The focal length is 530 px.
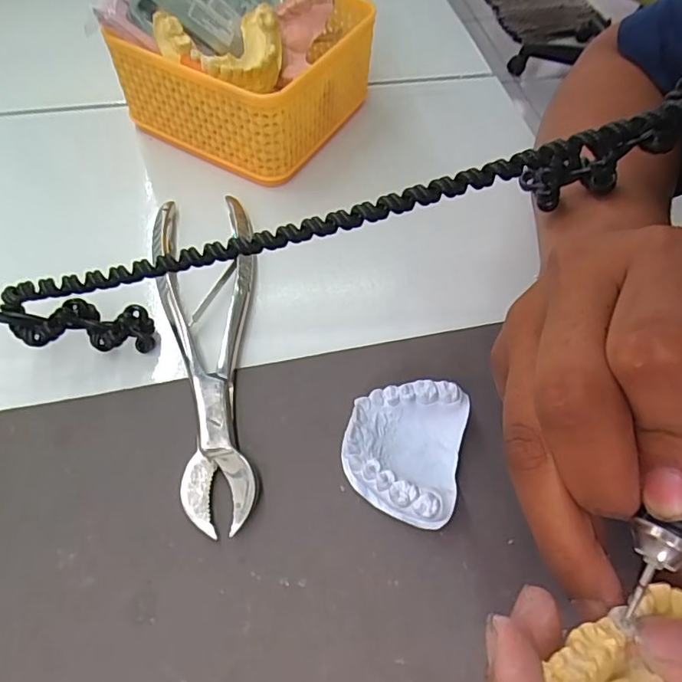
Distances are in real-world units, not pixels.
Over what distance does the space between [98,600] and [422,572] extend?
0.424 feet

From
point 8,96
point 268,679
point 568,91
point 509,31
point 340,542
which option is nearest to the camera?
point 268,679

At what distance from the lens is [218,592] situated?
212 millimetres

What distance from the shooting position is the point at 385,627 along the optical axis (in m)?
0.21

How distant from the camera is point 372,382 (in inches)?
10.50

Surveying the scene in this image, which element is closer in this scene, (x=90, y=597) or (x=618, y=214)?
(x=90, y=597)

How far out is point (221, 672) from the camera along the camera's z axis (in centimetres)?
19.8

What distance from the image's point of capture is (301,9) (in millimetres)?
338

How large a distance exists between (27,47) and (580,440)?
2.112 feet

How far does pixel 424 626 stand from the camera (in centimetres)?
20.9

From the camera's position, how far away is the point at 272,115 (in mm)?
297

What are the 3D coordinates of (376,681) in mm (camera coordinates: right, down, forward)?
(13, 127, 199)

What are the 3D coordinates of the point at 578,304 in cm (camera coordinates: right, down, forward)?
(6.3, -1.0, 14.2)

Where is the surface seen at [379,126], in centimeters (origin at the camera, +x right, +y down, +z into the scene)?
(2.8, -15.5, 38.6)

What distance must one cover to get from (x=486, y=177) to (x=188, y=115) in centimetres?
20.4

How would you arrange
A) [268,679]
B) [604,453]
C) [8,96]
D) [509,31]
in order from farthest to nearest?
[509,31] > [8,96] > [268,679] > [604,453]

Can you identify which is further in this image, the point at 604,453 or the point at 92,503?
the point at 92,503

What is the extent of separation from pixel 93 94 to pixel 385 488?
59.8 centimetres

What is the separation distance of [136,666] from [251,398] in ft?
0.38

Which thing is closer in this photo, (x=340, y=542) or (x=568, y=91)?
(x=340, y=542)

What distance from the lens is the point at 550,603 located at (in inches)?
5.32

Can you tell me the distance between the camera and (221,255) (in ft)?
0.74

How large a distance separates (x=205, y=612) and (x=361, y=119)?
32.4 centimetres
